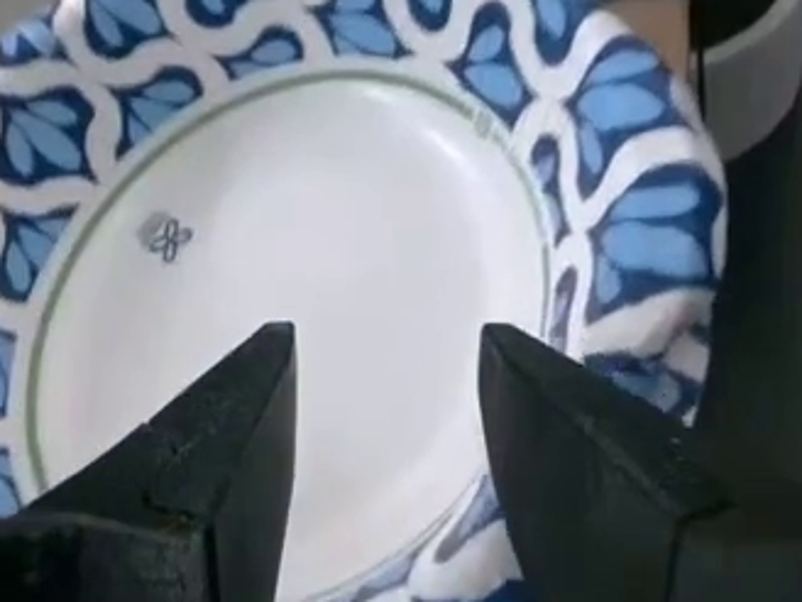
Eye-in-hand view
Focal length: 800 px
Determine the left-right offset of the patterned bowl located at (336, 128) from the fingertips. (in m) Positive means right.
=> -0.006
